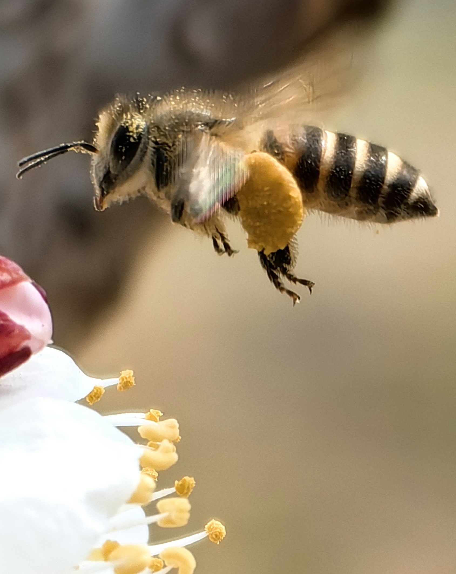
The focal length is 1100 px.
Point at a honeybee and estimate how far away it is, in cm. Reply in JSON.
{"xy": [244, 169], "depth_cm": 3.6}
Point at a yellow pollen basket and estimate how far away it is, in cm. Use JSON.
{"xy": [269, 204], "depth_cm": 3.7}
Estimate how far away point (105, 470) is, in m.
0.033
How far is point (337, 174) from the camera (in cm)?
3.8
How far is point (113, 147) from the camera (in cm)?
3.7
